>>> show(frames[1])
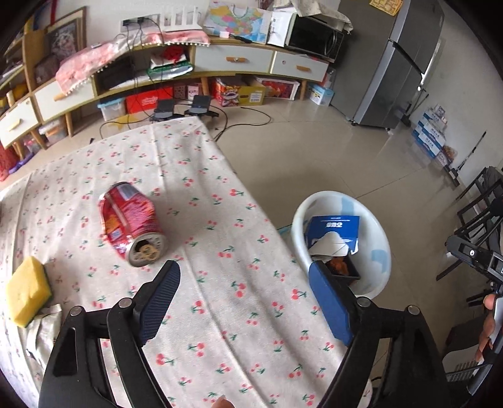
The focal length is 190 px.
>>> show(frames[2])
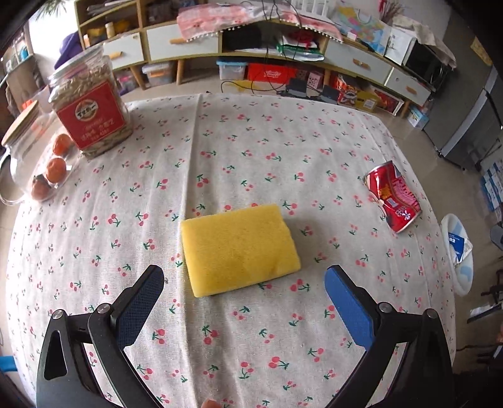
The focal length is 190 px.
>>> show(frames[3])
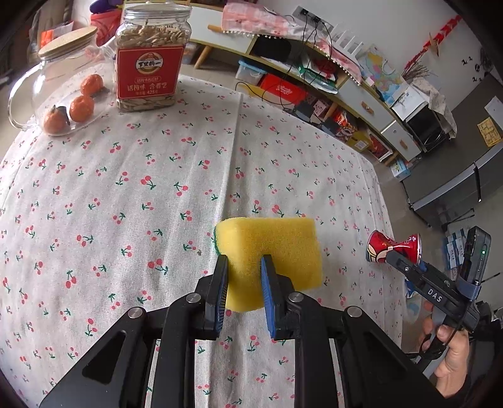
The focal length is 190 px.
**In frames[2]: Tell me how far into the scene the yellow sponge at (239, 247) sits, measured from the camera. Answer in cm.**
I'd estimate 14.0 cm.

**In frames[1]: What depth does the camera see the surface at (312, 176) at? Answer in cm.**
I'd say 81.1 cm.

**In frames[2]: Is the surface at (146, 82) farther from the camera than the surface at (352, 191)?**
Yes

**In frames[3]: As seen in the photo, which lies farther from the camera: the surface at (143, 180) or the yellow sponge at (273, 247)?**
I think the surface at (143, 180).

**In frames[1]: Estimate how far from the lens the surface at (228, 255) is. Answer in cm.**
I'd estimate 20.5 cm.

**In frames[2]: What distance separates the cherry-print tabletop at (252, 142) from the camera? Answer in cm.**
That's 23.7 cm.

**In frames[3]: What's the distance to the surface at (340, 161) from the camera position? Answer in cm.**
Roughly 34.8 cm from the viewpoint.

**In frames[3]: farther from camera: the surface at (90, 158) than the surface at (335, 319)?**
Yes

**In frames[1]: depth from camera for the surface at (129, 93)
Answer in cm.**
Close to 79.1 cm.

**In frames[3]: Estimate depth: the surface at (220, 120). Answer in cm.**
It's roughly 25.4 cm from the lens.

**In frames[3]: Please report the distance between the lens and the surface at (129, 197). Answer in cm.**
Roughly 16.5 cm.

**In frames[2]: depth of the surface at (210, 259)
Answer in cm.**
Roughly 13.3 cm.

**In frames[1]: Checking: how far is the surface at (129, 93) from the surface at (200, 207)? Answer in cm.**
It's about 105.2 cm.

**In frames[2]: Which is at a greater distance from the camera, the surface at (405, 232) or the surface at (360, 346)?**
The surface at (405, 232) lies farther out.

